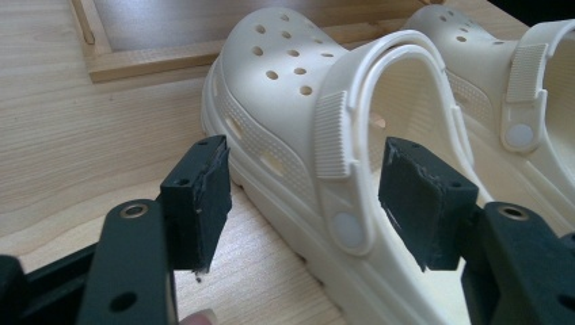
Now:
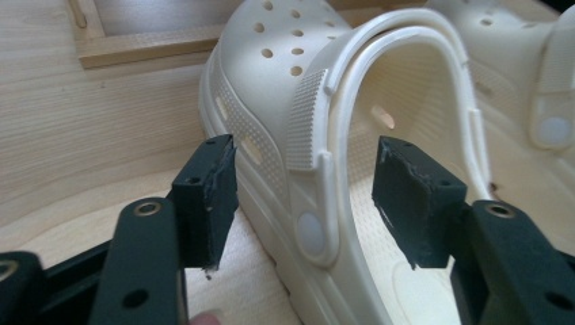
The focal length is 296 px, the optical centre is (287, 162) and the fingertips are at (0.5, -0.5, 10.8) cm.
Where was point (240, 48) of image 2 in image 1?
[243, 70]
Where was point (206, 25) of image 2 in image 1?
[206, 40]
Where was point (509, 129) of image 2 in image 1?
[483, 135]
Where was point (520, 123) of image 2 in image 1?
[492, 129]
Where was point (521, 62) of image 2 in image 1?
[492, 75]
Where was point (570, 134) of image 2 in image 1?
[534, 139]
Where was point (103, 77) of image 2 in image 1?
[111, 90]
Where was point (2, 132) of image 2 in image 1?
[19, 142]
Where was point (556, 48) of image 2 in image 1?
[520, 63]
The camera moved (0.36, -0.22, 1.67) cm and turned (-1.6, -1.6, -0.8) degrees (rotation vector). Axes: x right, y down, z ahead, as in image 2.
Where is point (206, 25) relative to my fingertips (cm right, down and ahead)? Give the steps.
Match in image 1: (206, 40)
Lens distortion: small, but the shift is too small to rely on once the turn is undone
Estimated depth ~ 25.4 cm
Right of the camera ~ -7.0 cm
Down from the camera ~ -12.0 cm
From the fingertips = (right, down, depth) - fingertips = (-7.0, -12.0, 25.4) - (0.5, -0.5, 10.8) = (-7.5, -11.5, 14.6) cm
Would closing now pinch that exact spot? no
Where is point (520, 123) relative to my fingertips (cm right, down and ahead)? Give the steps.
Match in image 1: (492, 129)
Lens distortion: small
With the camera's turn undone = (492, 129) rotated by (1.6, 1.6, 0.8) degrees = (506, 123)
Disparity in x = 506 - 520 = -14 px
Pixels from centre = 506 - 287 = 219 px
Depth = (focal length * move right - pixels from centre * move ahead) / disparity = (296 * 0.36 - 219 * 1.67) / (-14) = (106.56 - 365.73) / (-14) = -259.17 / (-14) = 18.5 cm
Right of the camera ~ 14.7 cm
Down from the camera ~ -2.5 cm
From the fingertips = (right, down, depth) - fingertips = (14.7, -2.5, 18.5) - (0.5, -0.5, 10.8) = (14.2, -2.0, 7.7) cm
Would closing now pinch that exact spot? no
